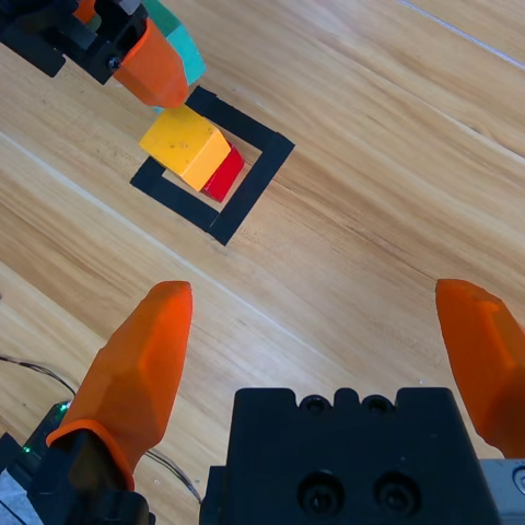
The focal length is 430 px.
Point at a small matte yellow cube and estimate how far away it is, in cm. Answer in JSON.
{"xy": [184, 141], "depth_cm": 27.9}
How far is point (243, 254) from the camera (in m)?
0.348
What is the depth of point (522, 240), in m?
0.331
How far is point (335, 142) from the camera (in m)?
0.352
